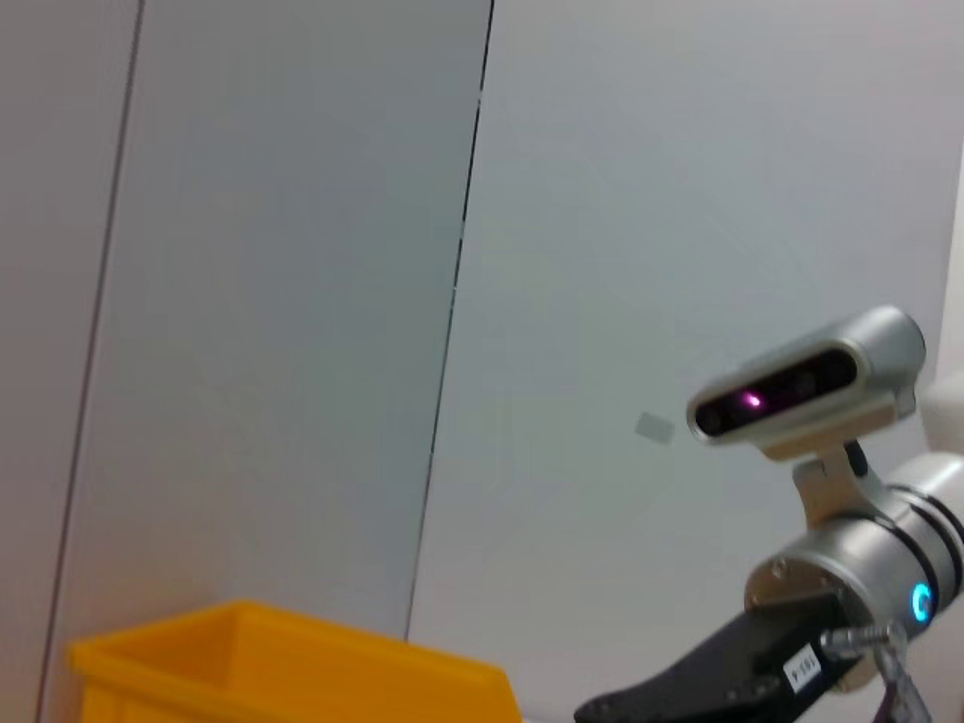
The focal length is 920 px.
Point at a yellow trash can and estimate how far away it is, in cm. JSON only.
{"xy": [286, 663], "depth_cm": 56.6}
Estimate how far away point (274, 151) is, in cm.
58.7
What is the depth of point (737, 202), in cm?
76.5
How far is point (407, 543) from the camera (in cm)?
82.5
